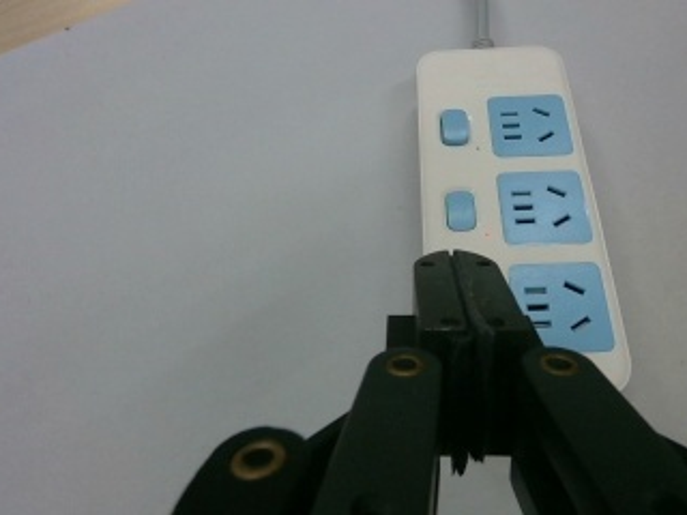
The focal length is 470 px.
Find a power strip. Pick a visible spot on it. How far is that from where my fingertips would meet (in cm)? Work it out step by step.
Where the fingertips would meet: pixel (456, 284), depth ~ 11.2 cm
Power strip: pixel (507, 194), depth ~ 19.0 cm
Ahead = object depth - fingertip depth = 19.0 - 11.2 = 7.8 cm
Right of the fingertips ~ 2.8 cm
Down from the fingertips ~ -3.2 cm
Straight-line distance = sqrt(ahead**2 + right**2 + down**2) = sqrt(7.8**2 + 2.8**2 + (-3.2)**2) = 8.9 cm
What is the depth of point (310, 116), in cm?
25.1
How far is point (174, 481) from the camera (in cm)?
17.4
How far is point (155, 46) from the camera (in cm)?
28.1
